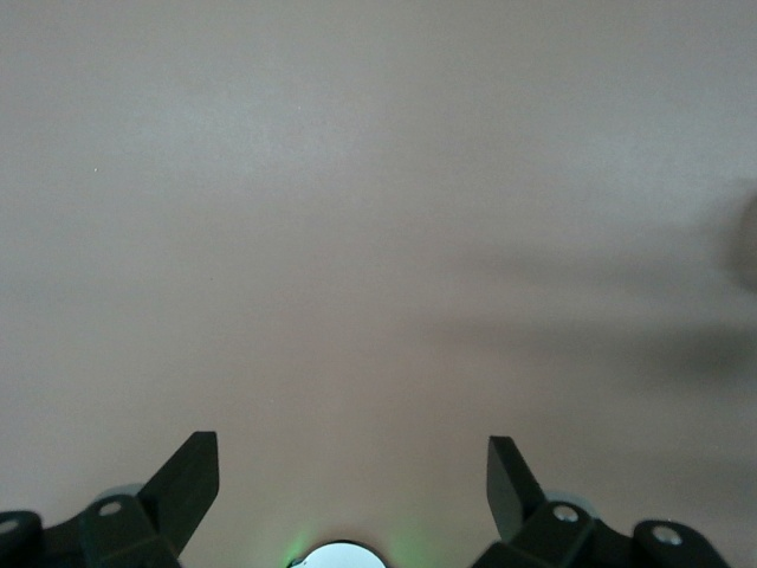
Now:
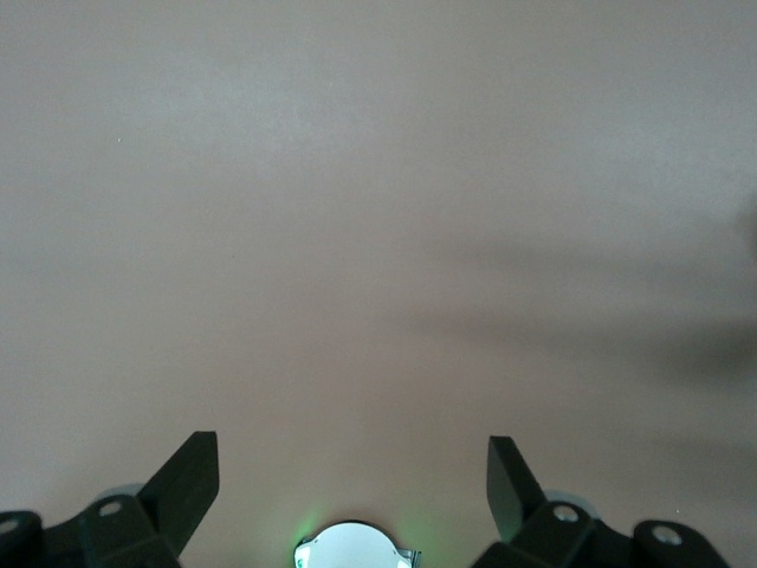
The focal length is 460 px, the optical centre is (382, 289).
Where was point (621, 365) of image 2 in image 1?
[602, 372]
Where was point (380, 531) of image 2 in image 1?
[370, 551]
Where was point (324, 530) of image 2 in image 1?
[313, 551]
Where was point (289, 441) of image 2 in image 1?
[274, 462]
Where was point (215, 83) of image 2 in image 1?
[187, 111]
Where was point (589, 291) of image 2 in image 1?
[565, 300]
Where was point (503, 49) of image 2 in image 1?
[465, 66]
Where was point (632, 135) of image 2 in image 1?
[597, 145]
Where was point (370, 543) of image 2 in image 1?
[361, 564]
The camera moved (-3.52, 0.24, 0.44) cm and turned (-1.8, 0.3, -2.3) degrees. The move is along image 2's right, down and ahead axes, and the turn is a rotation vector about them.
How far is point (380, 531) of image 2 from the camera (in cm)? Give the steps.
In image 1: (370, 551)
Lens distortion: small
Without the rotation = (370, 551) rotated by (1.8, -0.3, 2.3) degrees = (358, 532)
Shift in x = 358 - 380 = -22 px
Pixels from centre = 358 - 382 = -24 px
Depth = (focal length · move right - pixels from centre · move ahead) / shift = (460 · (-3.52) - (-24) · 0.44) / (-22) = (-1619.2 - (-10.56)) / (-22) = -1608.64 / (-22) = 73.1 cm
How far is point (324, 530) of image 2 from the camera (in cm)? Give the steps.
In image 1: (313, 551)
Lens distortion: small
Without the rotation = (313, 551) rotated by (1.8, -0.3, 2.3) degrees = (302, 529)
Shift in x = 302 - 324 = -22 px
Pixels from centre = 302 - 382 = -80 px
Depth = (focal length · move right - pixels from centre · move ahead) / shift = (460 · (-3.52) - (-80) · 0.44) / (-22) = (-1619.2 - (-35.2)) / (-22) = -1584 / (-22) = 72.0 cm
